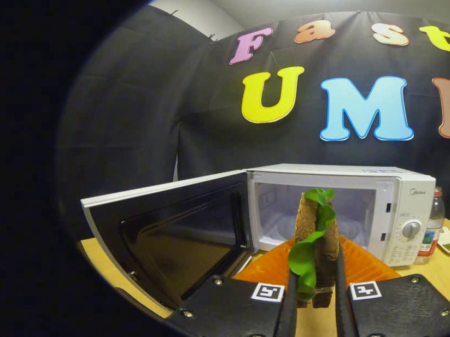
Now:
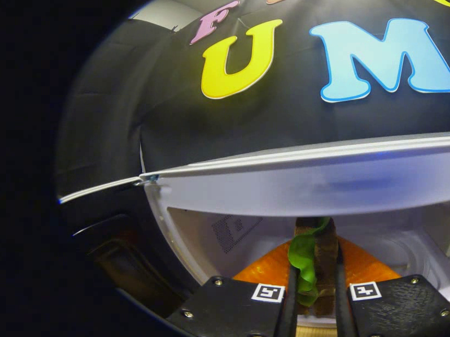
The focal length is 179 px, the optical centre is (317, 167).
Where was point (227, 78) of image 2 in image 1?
[262, 109]
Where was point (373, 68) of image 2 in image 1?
[354, 121]
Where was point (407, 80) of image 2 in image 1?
[373, 130]
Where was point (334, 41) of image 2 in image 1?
[335, 97]
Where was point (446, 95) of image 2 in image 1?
[399, 142]
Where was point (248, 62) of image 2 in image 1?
[278, 101]
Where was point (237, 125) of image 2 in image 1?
[264, 143]
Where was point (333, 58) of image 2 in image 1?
[331, 110]
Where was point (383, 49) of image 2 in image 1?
[364, 107]
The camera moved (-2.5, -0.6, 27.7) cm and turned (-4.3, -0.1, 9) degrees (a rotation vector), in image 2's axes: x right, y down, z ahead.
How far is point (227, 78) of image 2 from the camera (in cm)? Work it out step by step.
Match in image 1: (262, 109)
Lens distortion: too large to triangulate
Estimated depth ≈ 40.8 cm
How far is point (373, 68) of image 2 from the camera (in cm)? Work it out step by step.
Match in image 1: (354, 121)
Lens distortion: too large to triangulate
Estimated depth ≈ 32.9 cm
